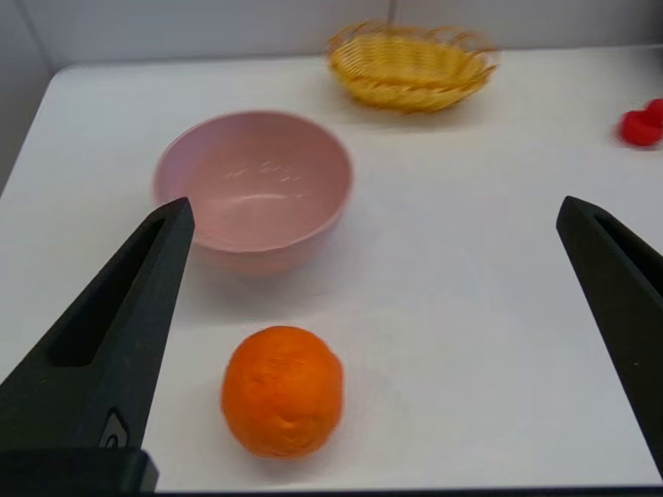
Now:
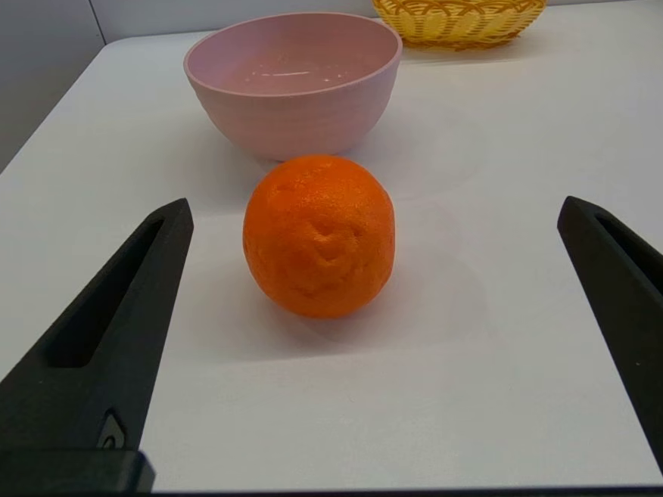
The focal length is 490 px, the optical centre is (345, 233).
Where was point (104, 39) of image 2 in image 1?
[49, 67]
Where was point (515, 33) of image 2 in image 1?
[459, 100]
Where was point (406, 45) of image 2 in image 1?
[359, 105]
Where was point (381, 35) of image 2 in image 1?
[335, 150]
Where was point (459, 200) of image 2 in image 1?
[398, 314]
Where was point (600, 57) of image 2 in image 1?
[533, 131]
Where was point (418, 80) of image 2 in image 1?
[370, 154]
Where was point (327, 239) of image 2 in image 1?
[291, 425]
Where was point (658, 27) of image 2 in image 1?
[588, 91]
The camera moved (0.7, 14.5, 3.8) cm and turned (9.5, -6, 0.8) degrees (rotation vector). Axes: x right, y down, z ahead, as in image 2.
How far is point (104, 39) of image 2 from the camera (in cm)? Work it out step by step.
Match in image 1: (49, 67)
Lens distortion: small
Without the rotation = (49, 67) rotated by (-9.5, 6, -0.8) degrees = (123, 163)
Disparity in y = 163 - 39 = 124 px
Pixels from centre = 163 - 233 = -70 px
Depth = (focal length * move down - pixels from centre * move ahead) / disparity = (490 * 14.5 - (-70) * 3.8) / 124 = (7105 - (-266)) / 124 = 7371 / 124 = 59.4 cm
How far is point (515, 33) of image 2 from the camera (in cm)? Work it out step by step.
Match in image 1: (459, 100)
Lens distortion: small
Without the rotation = (459, 100) rotated by (-9.5, 6, -0.8) degrees = (509, 180)
Disparity in y = 180 - 33 = 147 px
Pixels from centre = 180 - 233 = -53 px
Depth = (focal length * move down - pixels from centre * move ahead) / disparity = (490 * 14.5 - (-53) * 3.8) / 147 = (7105 - (-201.4)) / 147 = 7306.4 / 147 = 49.7 cm
